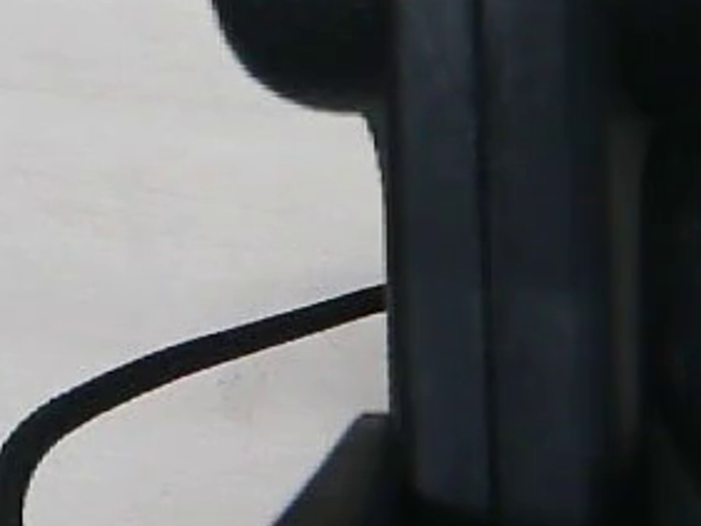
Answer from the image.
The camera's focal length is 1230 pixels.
Relative to the camera, point (56, 447) sits at a depth of forty centimetres.
Point (328, 497) and point (240, 78) sit about twenty-seven centimetres from each other.
Point (36, 46) and point (56, 447) are thirteen centimetres apart.
The estimated depth of point (36, 46) from the camera is thirty-nine centimetres.
The depth at point (612, 499) is ten centimetres.
By my estimate, point (46, 270) is forty centimetres from the camera.
Point (452, 430) appears at a camera distance of eleven centimetres.
Relative to the camera, point (240, 78) sits at a depth of thirty-six centimetres.
